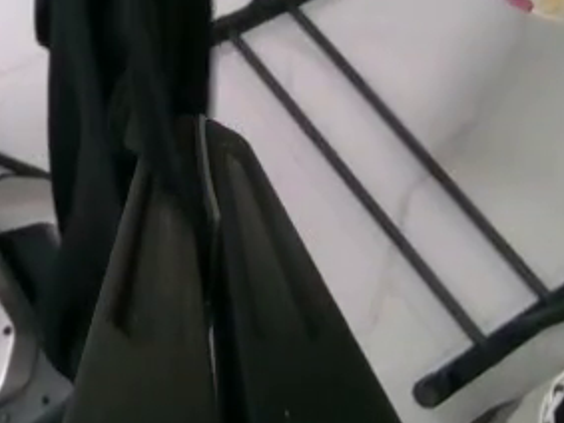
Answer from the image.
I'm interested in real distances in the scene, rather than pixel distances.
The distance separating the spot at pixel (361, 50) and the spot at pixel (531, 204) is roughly 40.4 cm.
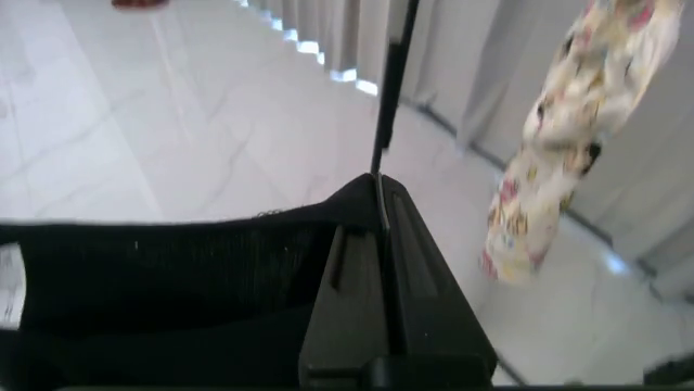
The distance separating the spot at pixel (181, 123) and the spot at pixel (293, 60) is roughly 80.9 cm.
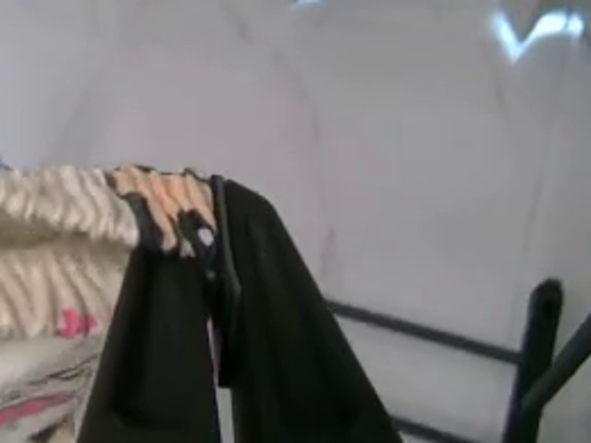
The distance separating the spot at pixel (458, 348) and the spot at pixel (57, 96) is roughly 83.5 cm.
